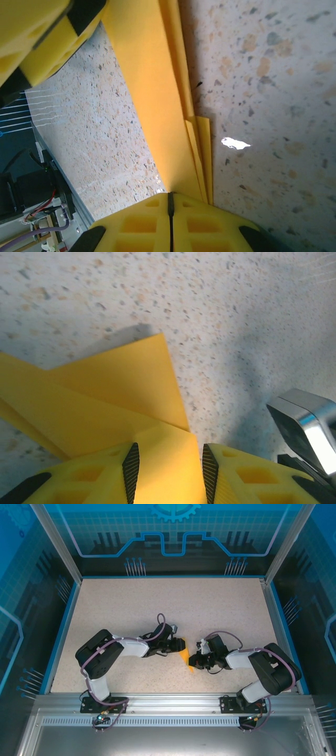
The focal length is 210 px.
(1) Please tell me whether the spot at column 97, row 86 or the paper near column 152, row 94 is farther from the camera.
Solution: the spot at column 97, row 86
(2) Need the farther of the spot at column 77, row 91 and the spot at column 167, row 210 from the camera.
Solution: the spot at column 77, row 91
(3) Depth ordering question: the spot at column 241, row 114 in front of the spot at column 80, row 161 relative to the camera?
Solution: yes
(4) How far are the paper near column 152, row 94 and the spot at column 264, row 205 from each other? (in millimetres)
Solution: 55 millimetres
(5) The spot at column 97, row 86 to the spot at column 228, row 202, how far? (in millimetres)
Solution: 110 millimetres
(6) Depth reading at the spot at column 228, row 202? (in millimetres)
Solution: 71 millimetres
